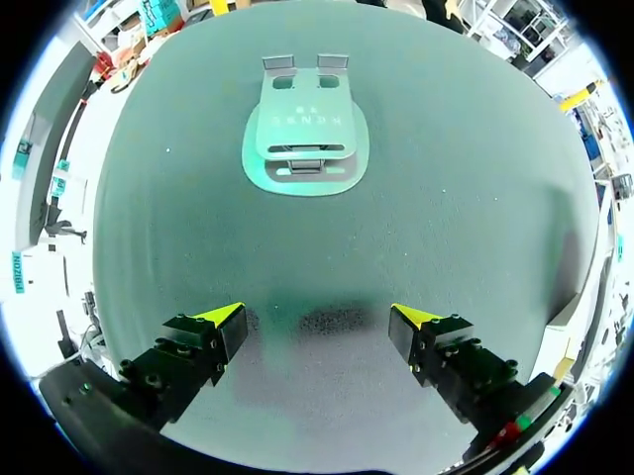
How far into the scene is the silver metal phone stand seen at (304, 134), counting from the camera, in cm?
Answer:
Around 10.7 cm
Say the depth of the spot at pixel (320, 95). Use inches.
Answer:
Around 4.3 in
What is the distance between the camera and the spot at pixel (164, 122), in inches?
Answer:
Around 4.9 in
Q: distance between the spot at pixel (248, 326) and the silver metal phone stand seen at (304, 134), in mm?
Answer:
Around 118 mm
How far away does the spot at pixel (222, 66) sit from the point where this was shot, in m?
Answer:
Around 0.130 m
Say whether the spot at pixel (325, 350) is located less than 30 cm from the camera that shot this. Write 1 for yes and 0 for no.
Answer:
1
